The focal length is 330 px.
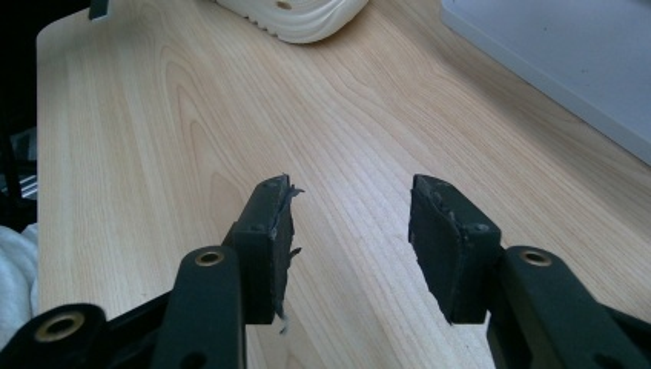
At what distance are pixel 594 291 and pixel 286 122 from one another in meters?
0.205

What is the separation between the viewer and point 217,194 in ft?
0.728

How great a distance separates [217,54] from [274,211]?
0.883 ft

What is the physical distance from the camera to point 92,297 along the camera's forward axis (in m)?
0.197

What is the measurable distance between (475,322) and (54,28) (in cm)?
50.1

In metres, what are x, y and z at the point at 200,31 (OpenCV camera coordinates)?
(-0.123, -0.150, 0.327)

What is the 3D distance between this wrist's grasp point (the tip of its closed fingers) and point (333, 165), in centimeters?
11.0

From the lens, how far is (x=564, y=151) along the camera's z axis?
0.200 metres

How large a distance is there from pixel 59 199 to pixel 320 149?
19.4 cm

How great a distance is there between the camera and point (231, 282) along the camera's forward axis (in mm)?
63

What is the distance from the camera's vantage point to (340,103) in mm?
248

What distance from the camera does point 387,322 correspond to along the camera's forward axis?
16.6 cm

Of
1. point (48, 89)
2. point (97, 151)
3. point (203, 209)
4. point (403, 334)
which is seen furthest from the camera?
point (48, 89)

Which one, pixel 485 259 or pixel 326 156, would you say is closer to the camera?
pixel 485 259

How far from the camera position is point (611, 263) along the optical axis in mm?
164

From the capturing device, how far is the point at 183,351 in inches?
1.92

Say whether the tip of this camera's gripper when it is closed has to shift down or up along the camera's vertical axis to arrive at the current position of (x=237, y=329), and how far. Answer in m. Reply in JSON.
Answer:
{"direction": "down", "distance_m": 0.017}

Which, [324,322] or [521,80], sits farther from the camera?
[521,80]

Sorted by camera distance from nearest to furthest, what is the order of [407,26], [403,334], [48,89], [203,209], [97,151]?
[403,334]
[203,209]
[97,151]
[407,26]
[48,89]

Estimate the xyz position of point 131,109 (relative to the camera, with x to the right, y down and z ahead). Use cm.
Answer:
(-16.4, -6.3, 28.1)

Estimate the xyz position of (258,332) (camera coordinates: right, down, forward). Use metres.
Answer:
(-0.034, 0.077, 0.172)

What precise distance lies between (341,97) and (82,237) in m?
0.203

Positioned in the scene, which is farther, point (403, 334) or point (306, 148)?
point (306, 148)

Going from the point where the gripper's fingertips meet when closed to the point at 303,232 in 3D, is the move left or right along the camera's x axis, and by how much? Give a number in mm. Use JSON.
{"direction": "left", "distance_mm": 22}

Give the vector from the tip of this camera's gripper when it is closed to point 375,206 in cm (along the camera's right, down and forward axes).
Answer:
(2.1, 0.7, 8.7)

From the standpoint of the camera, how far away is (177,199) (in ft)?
0.738

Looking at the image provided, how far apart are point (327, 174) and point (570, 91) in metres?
0.162
